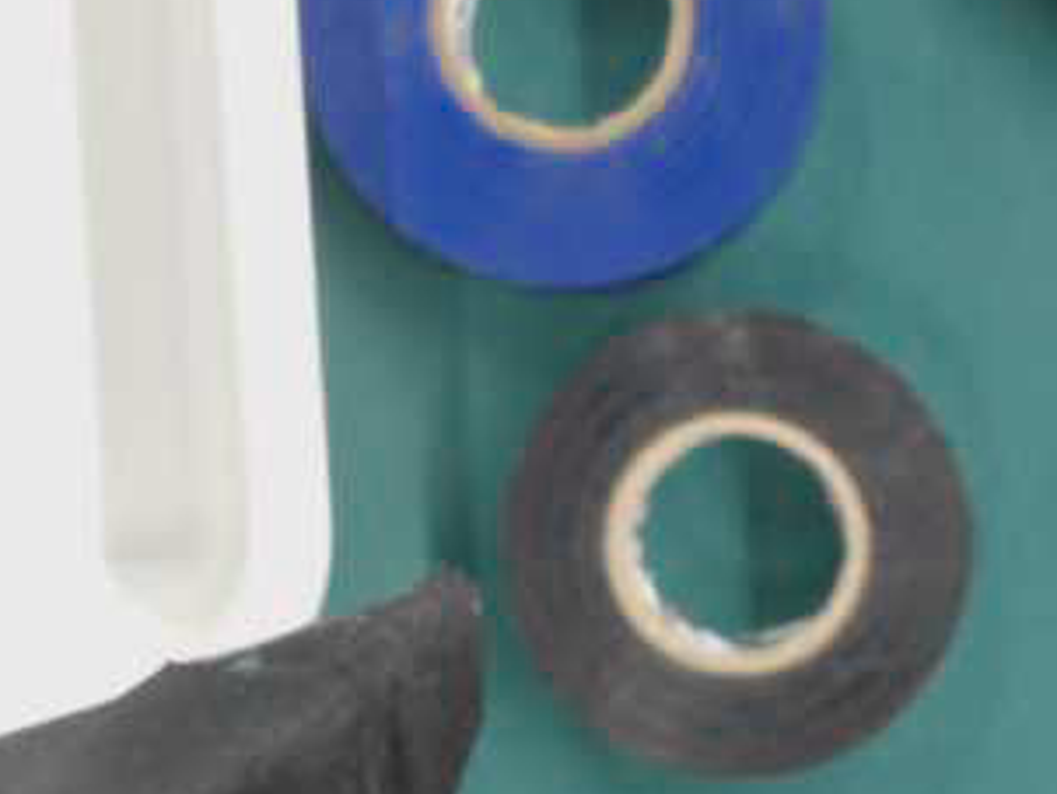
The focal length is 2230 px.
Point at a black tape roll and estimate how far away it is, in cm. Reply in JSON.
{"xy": [684, 697], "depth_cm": 31.4}
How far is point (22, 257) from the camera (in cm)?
32.7
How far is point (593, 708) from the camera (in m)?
0.314
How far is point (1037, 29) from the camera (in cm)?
33.3
